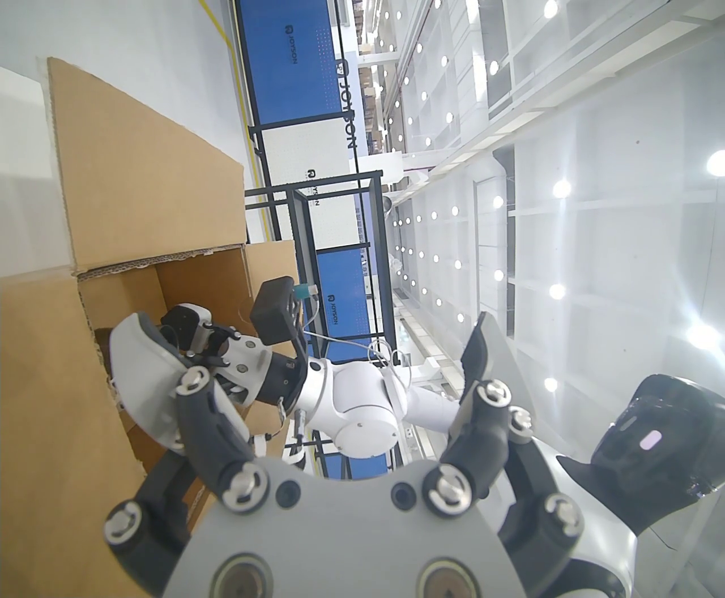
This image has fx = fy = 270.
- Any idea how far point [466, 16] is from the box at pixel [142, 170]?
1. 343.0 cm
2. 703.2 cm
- 2
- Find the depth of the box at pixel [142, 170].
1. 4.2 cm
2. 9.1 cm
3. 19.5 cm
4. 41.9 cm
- 3
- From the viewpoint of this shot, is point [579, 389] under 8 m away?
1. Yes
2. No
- 1
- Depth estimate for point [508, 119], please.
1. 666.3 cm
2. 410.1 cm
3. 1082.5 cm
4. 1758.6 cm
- 2
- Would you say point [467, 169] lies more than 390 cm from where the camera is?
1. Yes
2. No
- 1
